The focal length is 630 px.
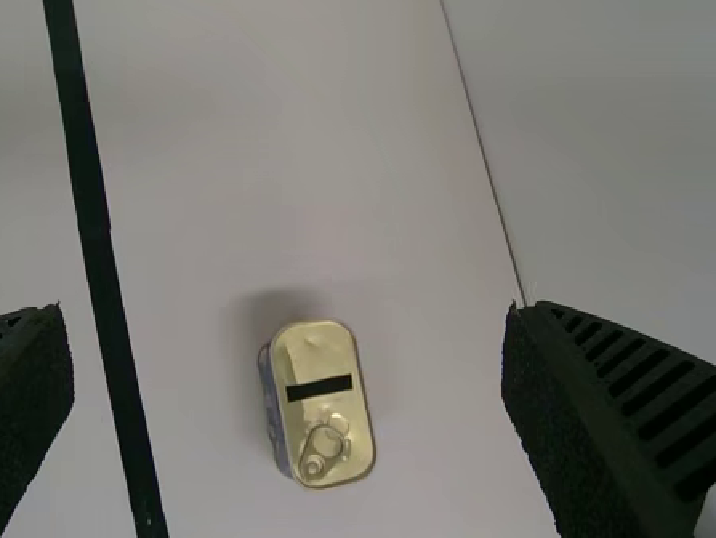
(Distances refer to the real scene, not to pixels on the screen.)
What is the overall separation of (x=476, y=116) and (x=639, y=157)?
165mm

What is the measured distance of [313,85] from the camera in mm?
486

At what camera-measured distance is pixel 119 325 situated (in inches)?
15.39

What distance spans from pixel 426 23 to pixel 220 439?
38.0 cm

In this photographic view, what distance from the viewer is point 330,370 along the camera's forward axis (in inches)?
15.30

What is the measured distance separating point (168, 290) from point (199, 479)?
0.122m

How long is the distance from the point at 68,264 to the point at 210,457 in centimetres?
15.1

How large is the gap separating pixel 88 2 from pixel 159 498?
0.340 metres

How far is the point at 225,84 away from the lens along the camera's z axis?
458mm

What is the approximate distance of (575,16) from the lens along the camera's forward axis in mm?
429

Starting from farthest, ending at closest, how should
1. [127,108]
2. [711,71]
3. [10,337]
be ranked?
[127,108]
[711,71]
[10,337]

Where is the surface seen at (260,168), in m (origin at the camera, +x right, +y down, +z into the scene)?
(-0.071, -0.072, 0.453)

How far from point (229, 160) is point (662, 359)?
0.389 metres

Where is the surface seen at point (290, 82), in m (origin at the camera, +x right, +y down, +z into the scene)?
(-0.051, -0.142, 0.480)

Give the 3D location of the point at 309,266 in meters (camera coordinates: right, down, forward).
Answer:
(-0.035, -0.002, 0.449)

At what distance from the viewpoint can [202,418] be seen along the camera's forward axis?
396mm

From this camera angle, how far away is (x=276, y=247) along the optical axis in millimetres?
443

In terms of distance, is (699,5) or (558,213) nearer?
(699,5)

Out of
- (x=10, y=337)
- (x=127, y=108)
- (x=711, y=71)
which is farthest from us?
(x=127, y=108)

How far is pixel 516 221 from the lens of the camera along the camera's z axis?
1.676ft

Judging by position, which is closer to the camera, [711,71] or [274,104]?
[711,71]

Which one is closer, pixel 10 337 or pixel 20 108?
pixel 10 337

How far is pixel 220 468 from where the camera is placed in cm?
39.3
